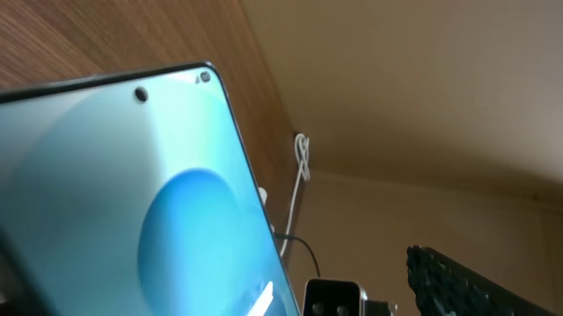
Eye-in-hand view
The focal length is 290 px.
Need the vertical delta between the gripper's pointing axis and the phone seen at 137,240 in end-effector coordinates. [inches] Go 1.1 inches up.
With respect to the gripper, is the phone seen at 137,240 located on the left or on the right? For the phone seen at 137,240, it's left.
